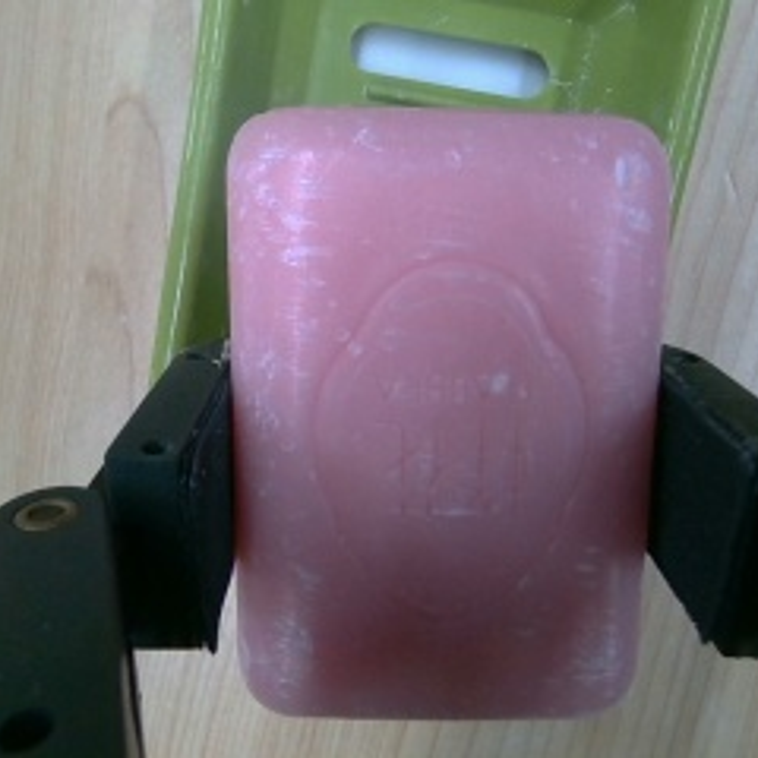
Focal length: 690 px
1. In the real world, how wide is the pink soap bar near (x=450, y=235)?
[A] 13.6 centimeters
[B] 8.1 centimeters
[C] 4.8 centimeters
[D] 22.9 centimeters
[C] 4.8 centimeters
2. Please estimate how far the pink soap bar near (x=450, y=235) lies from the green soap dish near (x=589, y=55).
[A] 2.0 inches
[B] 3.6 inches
[B] 3.6 inches
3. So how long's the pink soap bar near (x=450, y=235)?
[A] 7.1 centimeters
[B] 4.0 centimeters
[A] 7.1 centimeters
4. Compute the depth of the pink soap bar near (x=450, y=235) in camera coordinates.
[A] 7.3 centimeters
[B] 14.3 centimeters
[A] 7.3 centimeters
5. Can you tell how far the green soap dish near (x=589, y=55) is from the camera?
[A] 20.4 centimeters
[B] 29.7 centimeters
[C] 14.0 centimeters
[C] 14.0 centimeters
